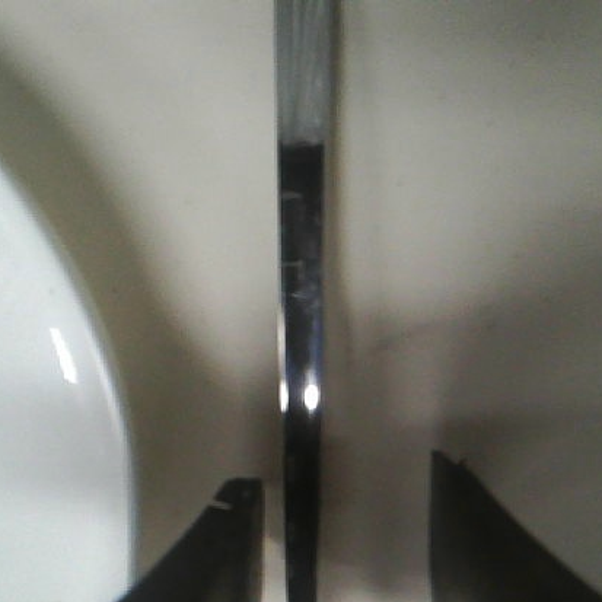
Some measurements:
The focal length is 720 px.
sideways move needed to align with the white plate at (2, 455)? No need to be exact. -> Left by 6 cm.
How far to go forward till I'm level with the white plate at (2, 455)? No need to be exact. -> 2 cm.
